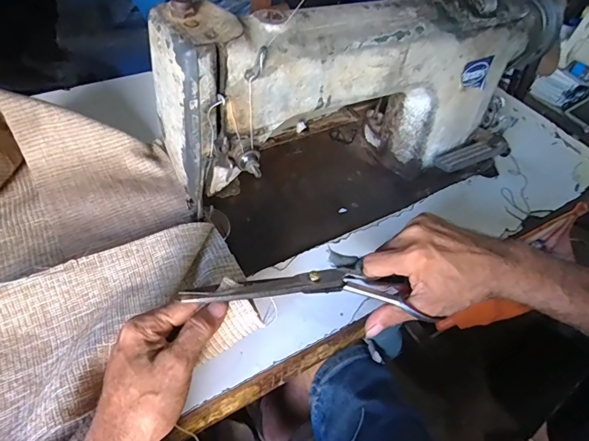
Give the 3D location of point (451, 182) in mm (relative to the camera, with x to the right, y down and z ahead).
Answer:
(220, -54, 580)

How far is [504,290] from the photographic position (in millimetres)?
363

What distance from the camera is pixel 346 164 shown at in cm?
58.8

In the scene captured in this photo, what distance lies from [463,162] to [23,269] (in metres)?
0.527

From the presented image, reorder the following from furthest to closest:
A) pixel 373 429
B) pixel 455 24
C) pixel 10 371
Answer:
pixel 373 429, pixel 455 24, pixel 10 371

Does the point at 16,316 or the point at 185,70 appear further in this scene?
the point at 16,316

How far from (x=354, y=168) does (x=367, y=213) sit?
9.1 cm

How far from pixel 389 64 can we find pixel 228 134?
6.71 inches

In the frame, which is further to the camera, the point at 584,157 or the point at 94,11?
the point at 94,11

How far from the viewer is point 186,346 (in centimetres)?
29.3

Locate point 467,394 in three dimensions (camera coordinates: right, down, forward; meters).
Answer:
(0.506, 0.513, 1.208)

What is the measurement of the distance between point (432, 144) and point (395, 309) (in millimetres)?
257

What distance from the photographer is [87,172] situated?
0.485 meters

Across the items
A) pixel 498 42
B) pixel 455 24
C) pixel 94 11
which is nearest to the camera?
pixel 455 24

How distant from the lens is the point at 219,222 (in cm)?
48.0

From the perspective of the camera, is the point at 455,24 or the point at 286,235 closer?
the point at 455,24

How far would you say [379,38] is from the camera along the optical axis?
1.185ft

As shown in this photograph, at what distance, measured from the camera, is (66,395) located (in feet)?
0.992

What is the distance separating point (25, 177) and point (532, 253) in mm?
564

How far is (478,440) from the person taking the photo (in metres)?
1.150

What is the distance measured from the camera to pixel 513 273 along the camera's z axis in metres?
0.362

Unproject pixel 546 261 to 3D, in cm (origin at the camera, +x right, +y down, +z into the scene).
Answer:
(22.1, 3.6, 36.7)

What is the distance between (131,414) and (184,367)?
0.147 ft
